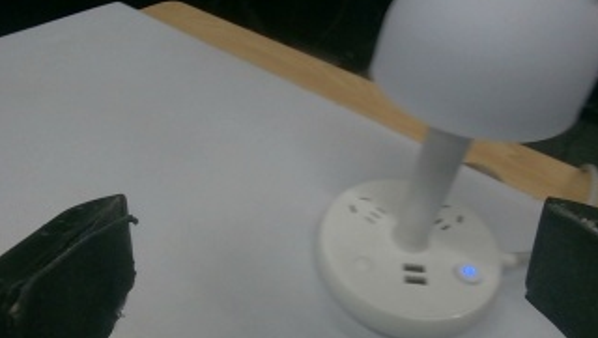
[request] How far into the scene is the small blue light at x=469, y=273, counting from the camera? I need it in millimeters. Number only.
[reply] 245
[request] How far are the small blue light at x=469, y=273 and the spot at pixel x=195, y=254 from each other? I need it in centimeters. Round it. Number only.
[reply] 18
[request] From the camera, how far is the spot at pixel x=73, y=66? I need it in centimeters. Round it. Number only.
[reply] 45
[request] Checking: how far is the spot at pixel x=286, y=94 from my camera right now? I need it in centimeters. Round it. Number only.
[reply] 43
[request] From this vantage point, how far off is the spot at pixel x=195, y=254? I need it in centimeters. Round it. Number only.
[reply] 28
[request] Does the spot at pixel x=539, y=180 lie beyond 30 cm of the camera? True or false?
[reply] true
